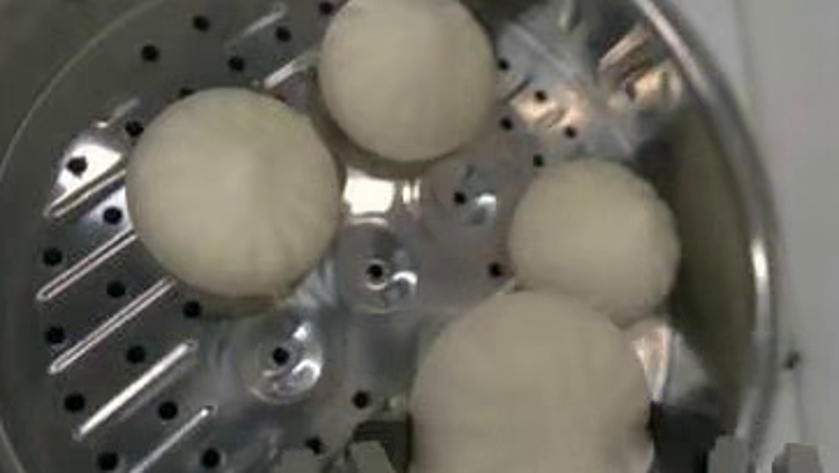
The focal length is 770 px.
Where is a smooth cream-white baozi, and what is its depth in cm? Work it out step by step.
Pixel: (230, 172)
Opposite edges: (159, 116), (310, 267)
Size in the image = sqrt((310 - 159)^2 + (267 - 116)^2) = 214 px
Physical size: about 7.3 cm
Depth = focal length * physical size / size in the image = 770 * 7.3 / 214 = 26.3 cm
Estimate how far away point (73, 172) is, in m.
0.282
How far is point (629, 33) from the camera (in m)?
0.328
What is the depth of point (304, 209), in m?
0.263
